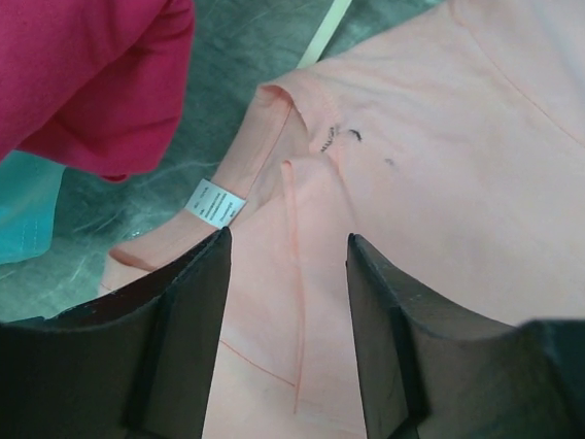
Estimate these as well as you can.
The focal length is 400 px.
**Question:** From the tips of the fingers, how far is it to the pink cloth near x=84, y=26, in millimetres? Digits only.
**Answer:** 106

